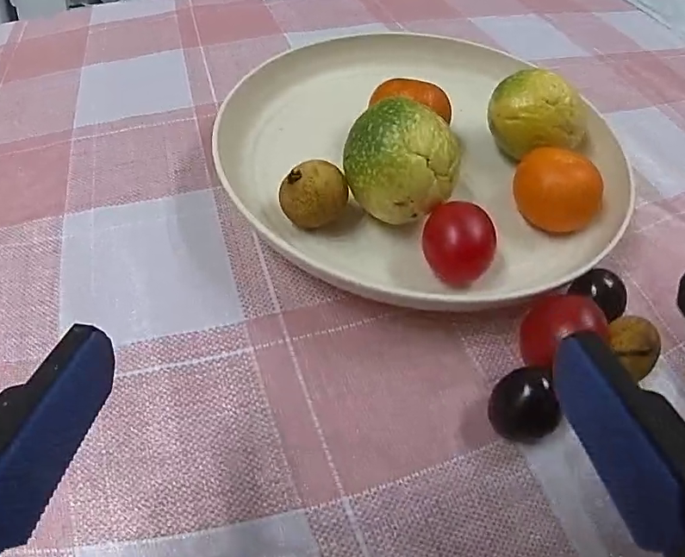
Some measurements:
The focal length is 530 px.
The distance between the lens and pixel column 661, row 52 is 36.9 centimeters.
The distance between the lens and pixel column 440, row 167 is 19.4 centimeters.
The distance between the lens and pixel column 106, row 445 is 15.7 centimeters.
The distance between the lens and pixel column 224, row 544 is 14.1 centimeters.
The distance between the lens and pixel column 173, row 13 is 35.7 centimeters.
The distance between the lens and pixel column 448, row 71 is 29.1 centimeters.
